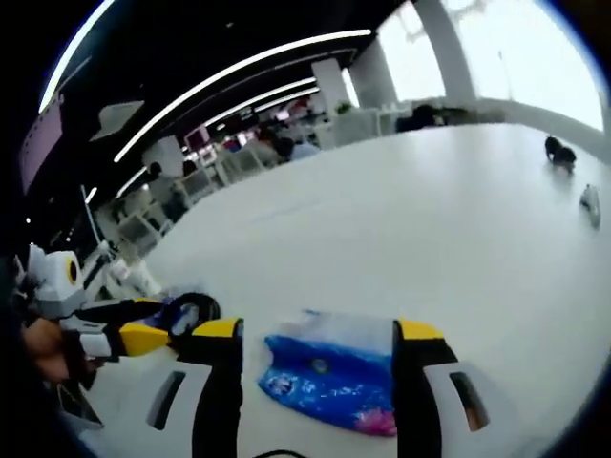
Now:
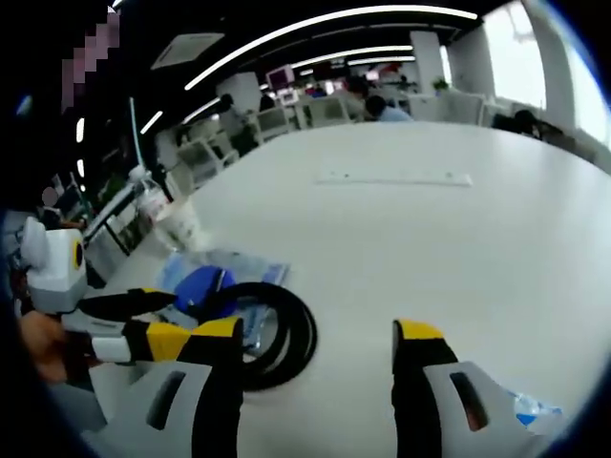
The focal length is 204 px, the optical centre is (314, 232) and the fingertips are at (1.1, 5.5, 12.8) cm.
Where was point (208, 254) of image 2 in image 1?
[164, 293]
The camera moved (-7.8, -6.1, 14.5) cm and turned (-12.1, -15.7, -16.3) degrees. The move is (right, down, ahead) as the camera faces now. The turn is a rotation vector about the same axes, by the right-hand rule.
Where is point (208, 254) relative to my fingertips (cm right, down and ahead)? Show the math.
In image 1: (164, 293)
Lens distortion: too large to triangulate
Depth by eye ≈ 26.2 cm
Right of the camera ≈ -15.2 cm
Down from the camera ≈ 3.1 cm
Offset = (right, down, depth) − fingertips = (-15.2, 3.1, 26.2) − (1.1, 5.5, 12.8) = (-16.3, -2.4, 13.4) cm
Between the fingers? no
